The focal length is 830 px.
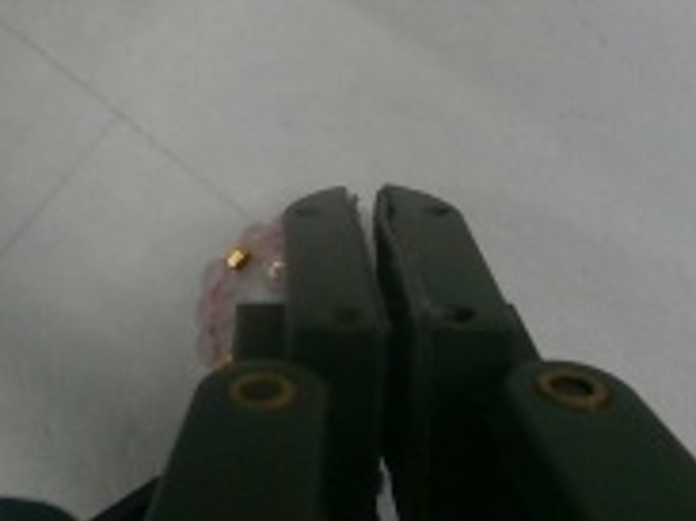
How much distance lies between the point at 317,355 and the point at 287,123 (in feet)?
0.157

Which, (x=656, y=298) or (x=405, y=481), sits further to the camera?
(x=656, y=298)

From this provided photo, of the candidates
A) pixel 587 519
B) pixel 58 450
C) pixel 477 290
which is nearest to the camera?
pixel 587 519

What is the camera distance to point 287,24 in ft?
0.385

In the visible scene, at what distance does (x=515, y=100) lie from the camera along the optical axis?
118 mm

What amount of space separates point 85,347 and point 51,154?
2.8 cm

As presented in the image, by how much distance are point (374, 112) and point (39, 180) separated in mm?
48

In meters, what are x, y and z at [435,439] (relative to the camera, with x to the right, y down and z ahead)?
(0.008, 0.016, 0.078)

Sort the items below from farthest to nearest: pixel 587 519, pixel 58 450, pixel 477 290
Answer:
pixel 58 450 → pixel 477 290 → pixel 587 519

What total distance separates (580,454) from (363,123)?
0.064 meters

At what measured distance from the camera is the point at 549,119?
0.118 m

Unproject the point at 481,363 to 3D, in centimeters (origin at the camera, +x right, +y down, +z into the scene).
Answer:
(1.2, 0.9, 7.6)

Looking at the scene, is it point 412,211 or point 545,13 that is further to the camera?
point 545,13

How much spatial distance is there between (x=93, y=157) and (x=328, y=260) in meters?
0.047

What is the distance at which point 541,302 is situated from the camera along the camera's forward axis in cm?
11.5

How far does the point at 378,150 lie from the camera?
116 mm

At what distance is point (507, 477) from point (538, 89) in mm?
64

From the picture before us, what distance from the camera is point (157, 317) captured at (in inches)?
4.41

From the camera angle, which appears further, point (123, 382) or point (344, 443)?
point (123, 382)

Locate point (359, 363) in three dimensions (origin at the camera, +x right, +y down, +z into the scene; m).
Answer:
(0.001, 0.009, 0.078)

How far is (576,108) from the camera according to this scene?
4.67 inches

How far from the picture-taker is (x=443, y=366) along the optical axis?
0.250 ft

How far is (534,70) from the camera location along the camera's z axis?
4.68 inches
